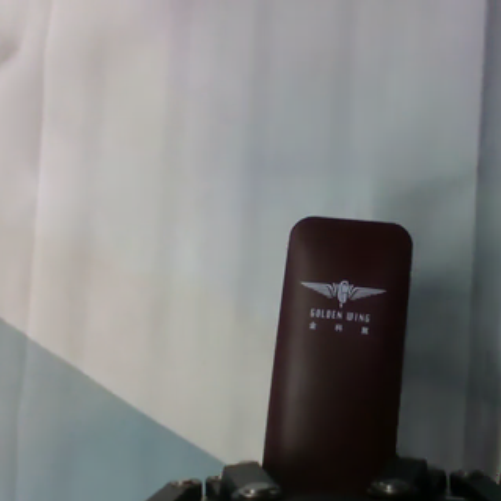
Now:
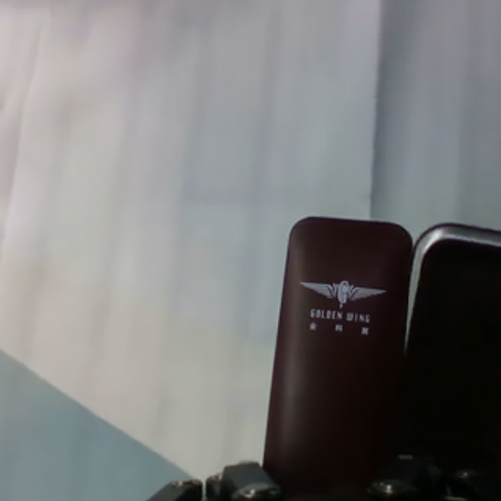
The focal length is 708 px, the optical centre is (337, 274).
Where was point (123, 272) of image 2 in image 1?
[176, 236]
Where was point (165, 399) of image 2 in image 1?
[225, 393]
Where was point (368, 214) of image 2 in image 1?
[478, 191]
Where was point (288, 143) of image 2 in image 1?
[385, 94]
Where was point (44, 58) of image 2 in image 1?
out of view
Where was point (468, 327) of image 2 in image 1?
out of view
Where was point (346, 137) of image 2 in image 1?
[457, 93]
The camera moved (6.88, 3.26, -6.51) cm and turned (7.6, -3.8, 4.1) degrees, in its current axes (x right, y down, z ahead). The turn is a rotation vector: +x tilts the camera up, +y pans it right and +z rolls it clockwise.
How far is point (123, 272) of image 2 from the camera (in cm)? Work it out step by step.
Same point in image 1: (176, 236)
Lens distortion: small
Corrected for the turn = (176, 236) rotated by (-7.6, 3.8, -4.1) degrees = (225, 340)
Disparity in x = 225 - 123 = 102 px
Pixels from centre = 225 - 337 = -112 px
Depth = (focal length * move right - pixels from centre * move ahead) / disparity = (708 * 6.88 - (-112) * (-6.51)) / 102 = (4871.04 - 729.12) / 102 = 4141.92 / 102 = 40.6 cm
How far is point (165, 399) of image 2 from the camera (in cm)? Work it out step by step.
Same point in image 1: (225, 393)
Lens distortion: small
Corrected for the turn = (225, 393) rotated by (-7.6, 3.8, -4.1) degrees = (282, 497)
Disparity in x = 282 - 165 = 117 px
Pixels from centre = 282 - 337 = -55 px
Depth = (focal length * move right - pixels from centre * move ahead) / disparity = (708 * 6.88 - (-55) * (-6.51)) / 117 = (4871.04 - 358.05) / 117 = 4512.99 / 117 = 38.6 cm
